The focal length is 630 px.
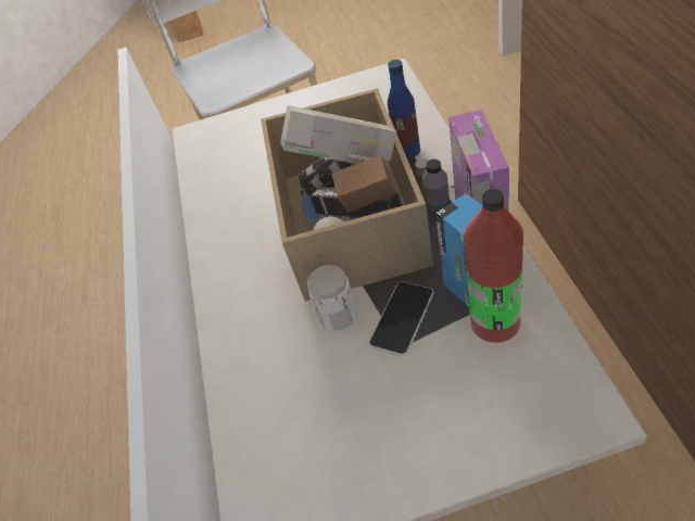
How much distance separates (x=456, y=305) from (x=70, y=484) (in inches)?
53.12

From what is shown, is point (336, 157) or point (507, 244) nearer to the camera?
point (507, 244)

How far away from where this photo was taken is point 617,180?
1502mm

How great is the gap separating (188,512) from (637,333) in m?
1.259

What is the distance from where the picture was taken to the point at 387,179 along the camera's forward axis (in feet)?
3.731

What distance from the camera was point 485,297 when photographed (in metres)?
1.003

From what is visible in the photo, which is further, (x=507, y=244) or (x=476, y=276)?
(x=476, y=276)

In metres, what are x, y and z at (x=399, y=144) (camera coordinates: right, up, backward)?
(0.100, 0.224, -1.223)

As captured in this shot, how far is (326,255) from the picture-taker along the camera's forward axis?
3.777ft

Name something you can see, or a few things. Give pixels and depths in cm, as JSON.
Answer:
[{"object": "jar", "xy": [332, 299], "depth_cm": 109.8}, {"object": "box", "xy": [336, 136], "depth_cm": 118.4}, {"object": "bottle", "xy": [494, 269], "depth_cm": 94.4}]

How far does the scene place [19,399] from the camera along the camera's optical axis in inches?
82.80

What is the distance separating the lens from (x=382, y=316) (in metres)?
1.165

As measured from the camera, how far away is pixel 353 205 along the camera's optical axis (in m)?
1.185

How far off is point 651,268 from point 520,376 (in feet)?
2.087

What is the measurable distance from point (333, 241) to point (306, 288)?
5.01 inches

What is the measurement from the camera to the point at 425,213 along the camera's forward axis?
44.13 inches

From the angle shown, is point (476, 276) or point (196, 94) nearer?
point (476, 276)

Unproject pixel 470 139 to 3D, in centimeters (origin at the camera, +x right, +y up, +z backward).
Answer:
(22.0, 21.7, -112.4)
